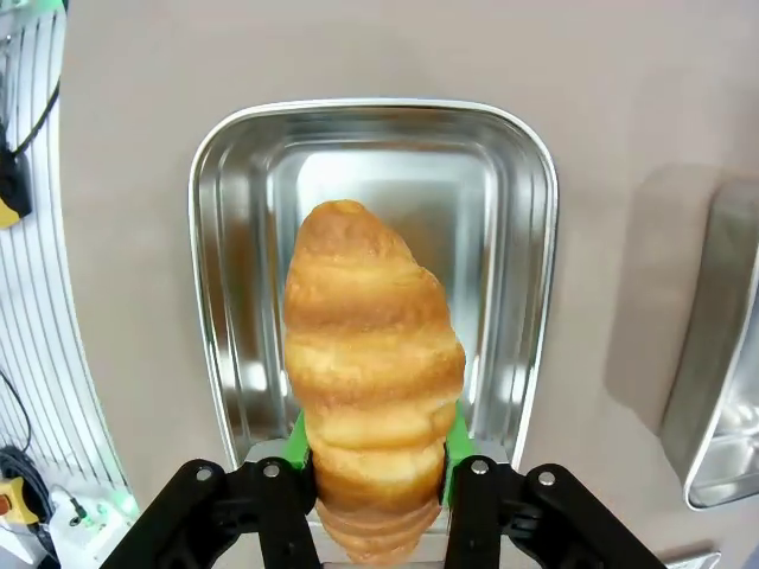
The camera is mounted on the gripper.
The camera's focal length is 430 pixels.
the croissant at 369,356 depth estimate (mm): 100
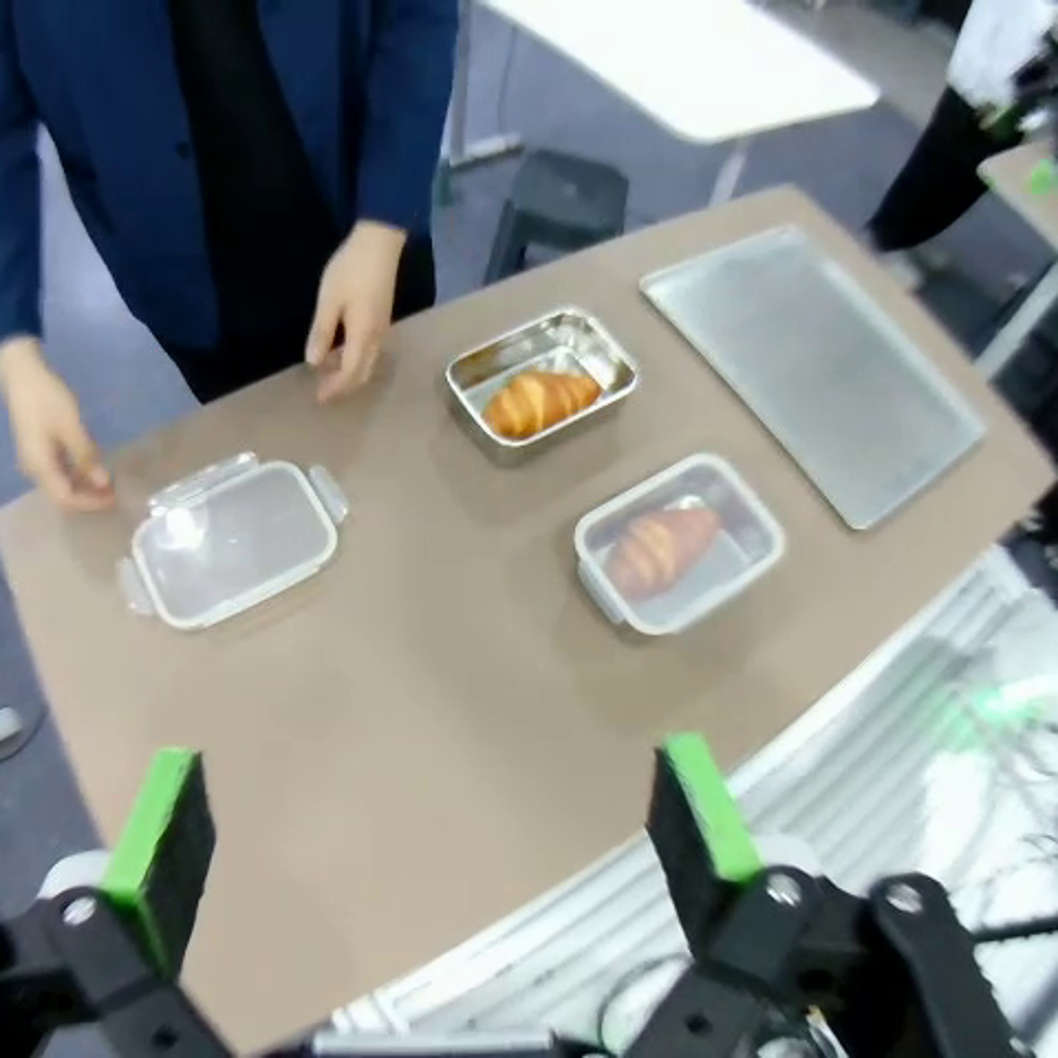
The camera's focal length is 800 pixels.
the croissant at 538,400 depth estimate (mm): 799
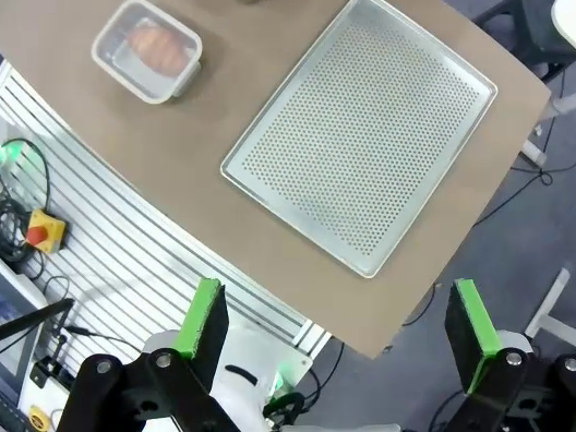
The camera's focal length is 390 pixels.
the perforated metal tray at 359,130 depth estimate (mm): 644
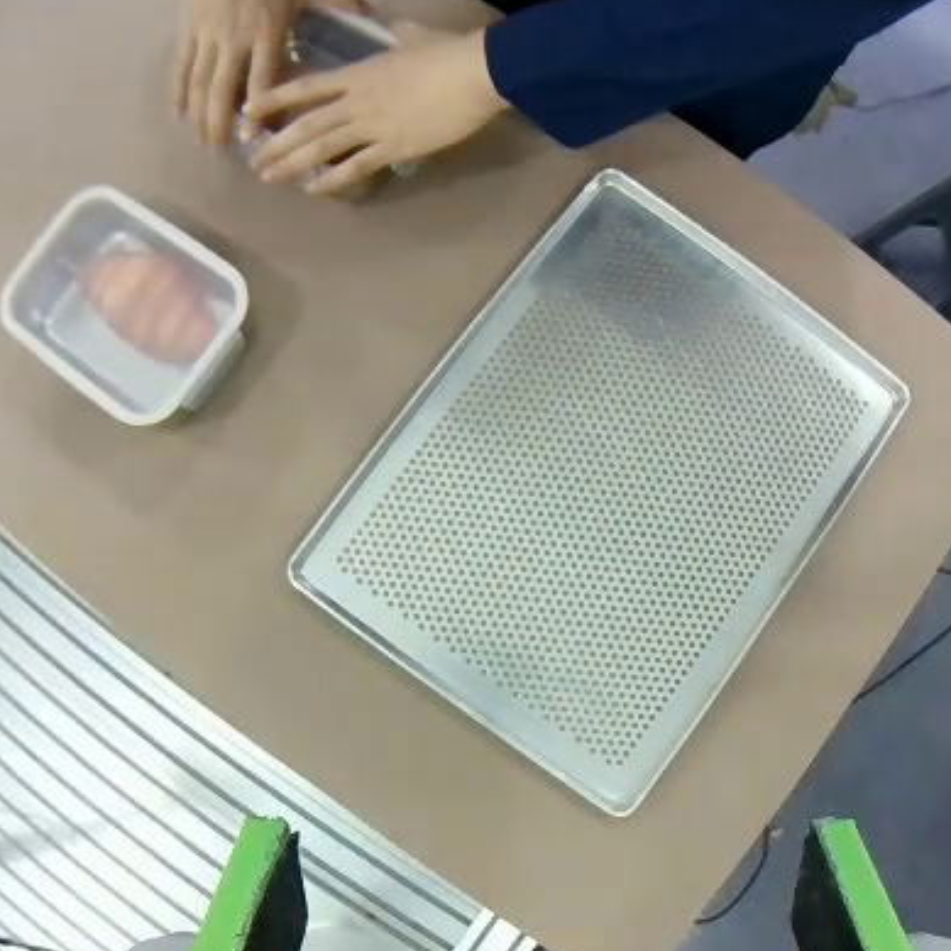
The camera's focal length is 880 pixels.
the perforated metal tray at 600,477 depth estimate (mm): 644
